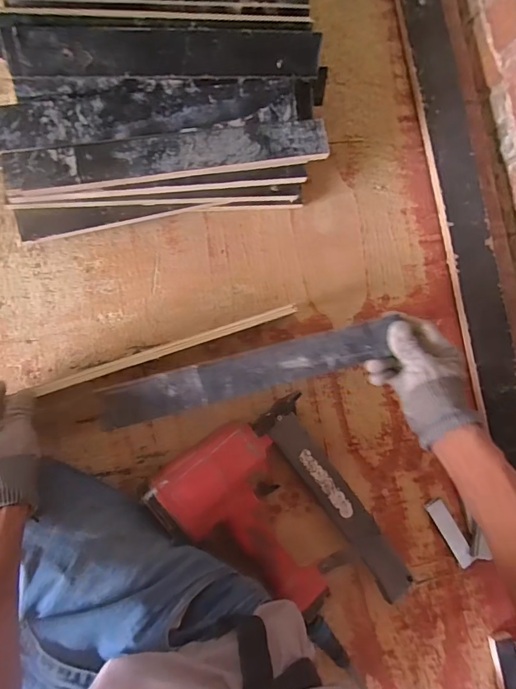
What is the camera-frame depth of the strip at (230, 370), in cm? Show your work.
Edge pixels: (99, 411), (386, 338)
Actual span across the view ≈ 34.5 cm
Span in pixels = √((386 - 99)² + (411 - 338)²) = 296 px
Focal length ≈ 410 px
Depth = focal length · actual span / span in pixels = 410 · 34.5 / 296 = 47.8 cm
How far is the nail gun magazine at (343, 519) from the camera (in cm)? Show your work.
Edge pixels: (279, 420), (405, 594)
Actual span across the view ≈ 28.0 cm
Span in pixels = √((405 - 279)² + (594 - 420)²) = 215 px
Depth = focal length · actual span / span in pixels = 410 · 28.0 / 215 = 53.4 cm
